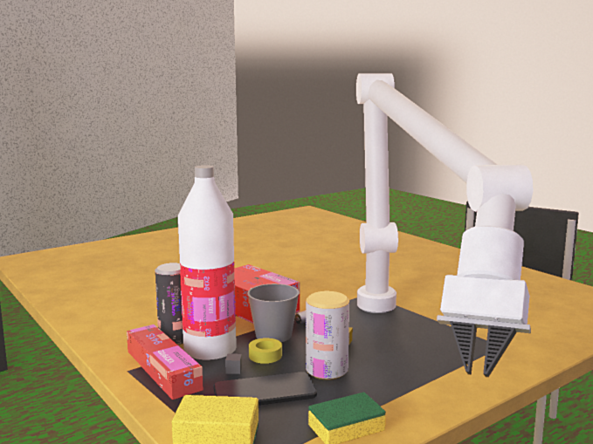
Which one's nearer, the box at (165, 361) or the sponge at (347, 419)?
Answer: sponge
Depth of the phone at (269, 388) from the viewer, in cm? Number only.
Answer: 92.0
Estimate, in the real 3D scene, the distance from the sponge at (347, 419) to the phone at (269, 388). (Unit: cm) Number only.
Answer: 15.7
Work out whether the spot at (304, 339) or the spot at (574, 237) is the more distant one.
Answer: spot at (574, 237)
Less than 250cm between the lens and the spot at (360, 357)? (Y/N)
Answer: Y
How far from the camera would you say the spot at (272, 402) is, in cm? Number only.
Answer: 89.3
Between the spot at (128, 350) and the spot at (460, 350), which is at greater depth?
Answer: spot at (128, 350)
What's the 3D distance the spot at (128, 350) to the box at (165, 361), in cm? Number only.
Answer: 14.0
